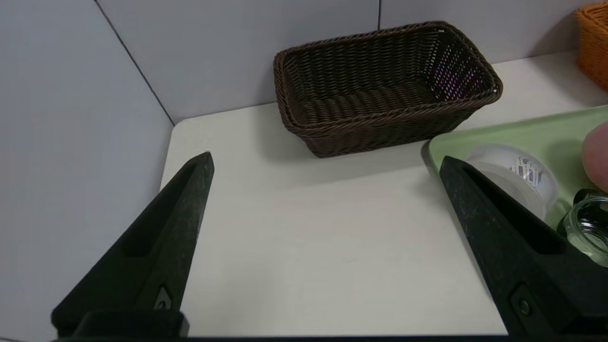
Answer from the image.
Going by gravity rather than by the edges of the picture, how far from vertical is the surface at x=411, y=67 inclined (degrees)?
4
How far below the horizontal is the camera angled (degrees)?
51
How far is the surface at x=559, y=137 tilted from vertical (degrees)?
89
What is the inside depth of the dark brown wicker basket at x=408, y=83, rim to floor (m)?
0.09
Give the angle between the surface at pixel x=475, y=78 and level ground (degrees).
75
